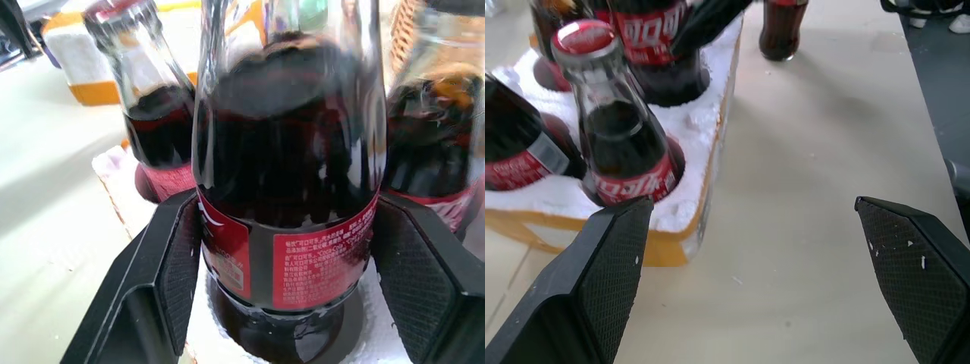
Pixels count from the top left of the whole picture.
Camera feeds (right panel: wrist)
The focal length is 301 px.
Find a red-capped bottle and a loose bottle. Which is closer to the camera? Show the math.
Red-capped bottle: at (618, 145), depth ~ 14.7 cm
Loose bottle: at (780, 30), depth ~ 36.5 cm
Compare the depths: 14.7 < 36.5
Closer to the camera: red-capped bottle
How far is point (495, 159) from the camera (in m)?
0.164
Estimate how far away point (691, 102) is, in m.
0.220
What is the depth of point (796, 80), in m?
0.377
